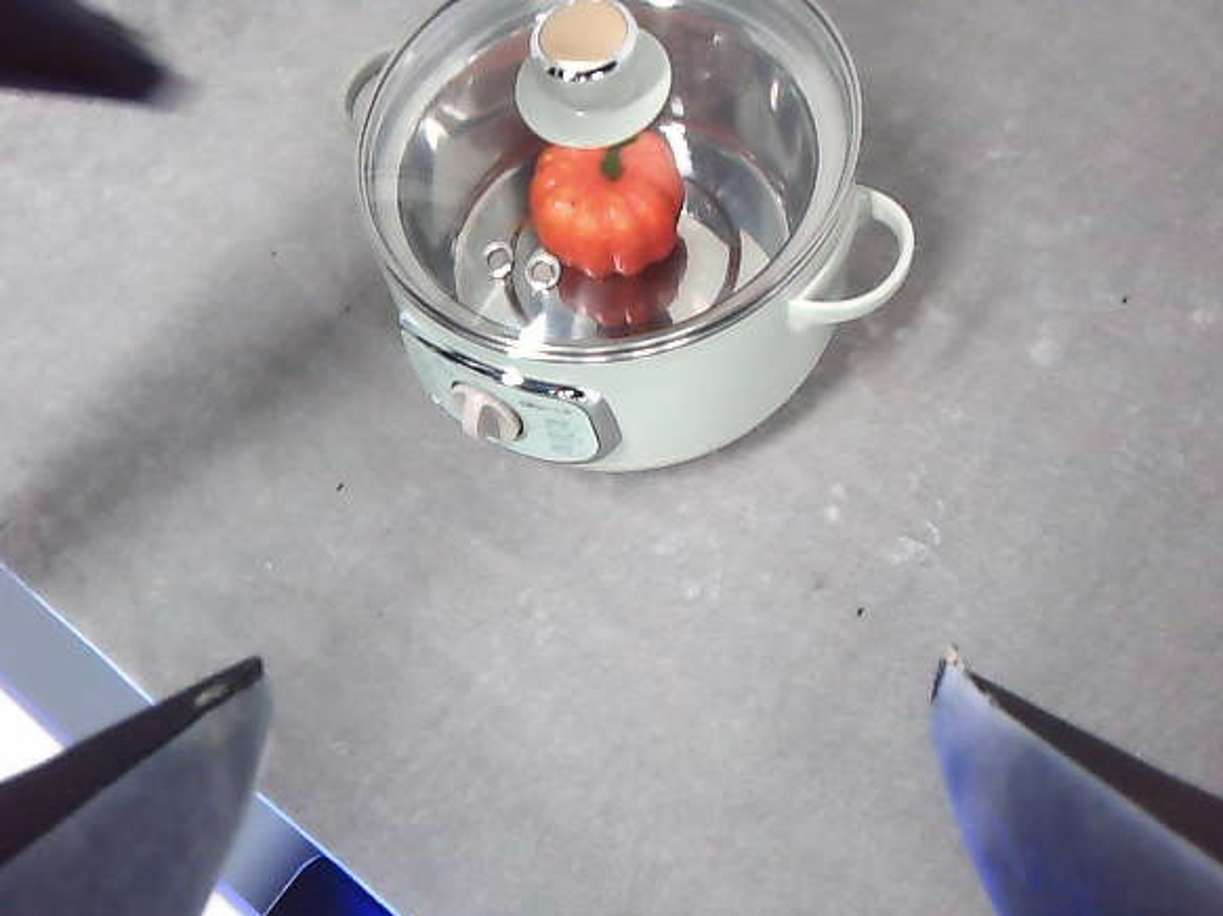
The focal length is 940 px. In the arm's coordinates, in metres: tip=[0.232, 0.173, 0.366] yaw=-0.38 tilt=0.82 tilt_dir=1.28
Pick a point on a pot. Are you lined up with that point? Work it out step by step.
Pot: pixel (595, 372)
Spot straight below the gripper: (661, 878)
Offset right in the picture ≈ -0.023 m
Offset up in the picture ≈ 0.198 m
Picture right, in the arm's axes = (cos(yaw), sin(yaw)) = (cos(-0.38), sin(-0.38)) = (0.929, -0.371)
Picture up, in the arm's axes = (-sin(yaw), cos(yaw)) = (0.371, 0.929)
Move = offset right · picture right + offset up · picture up = -0.023 · (0.929, -0.371) + 0.198 · (0.371, 0.929) = (0.052, 0.192) m
Goal = tip + move = (0.232, 0.173) + (0.052, 0.192) = (0.284, 0.365) m
Length of the move = √(0.052² + 0.192²) = 0.199 m
Lined up (within 0.02 m)? 0.199 ≥ 0.02, so no
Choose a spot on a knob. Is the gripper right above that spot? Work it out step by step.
Knob: pixel (488, 419)
Spot straight below the gripper: (661, 878)
Offset right in the picture ≈ -0.079 m
Offset up in the picture ≈ 0.200 m
Picture right, in the arm's axes = (cos(yaw), sin(yaw)) = (cos(-0.38), sin(-0.38)) = (0.929, -0.371)
Picture up, in the arm's axes = (-sin(yaw), cos(yaw)) = (0.371, 0.929)
Move = offset right · picture right + offset up · picture up = -0.079 · (0.929, -0.371) + 0.200 · (0.371, 0.929) = (0.001, 0.215) m
Goal = tip + move = (0.232, 0.173) + (0.001, 0.215) = (0.233, 0.388) m
Length of the move = √(0.001² + 0.215²) = 0.215 m
Lined up (within 0.02 m)? 0.215 ≥ 0.02, so no
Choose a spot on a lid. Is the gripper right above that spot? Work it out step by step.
Lid: pixel (599, 177)
Spot straight below the gripper: (661, 878)
Offset right in the picture ≈ -0.024 m
Offset up in the picture ≈ 0.316 m
Picture right, in the arm's axes = (cos(yaw), sin(yaw)) = (cos(-0.38), sin(-0.38)) = (0.929, -0.371)
Picture up, in the arm's axes = (-sin(yaw), cos(yaw)) = (0.371, 0.929)
Move = offset right · picture right + offset up · picture up = -0.024 · (0.929, -0.371) + 0.316 · (0.371, 0.929) = (0.095, 0.302) m
Goal = tip + move = (0.232, 0.173) + (0.095, 0.302) = (0.327, 0.475) m
Length of the move = √(0.095² + 0.302²) = 0.317 m
Lined up (within 0.02 m)? 0.317 ≥ 0.02, so no
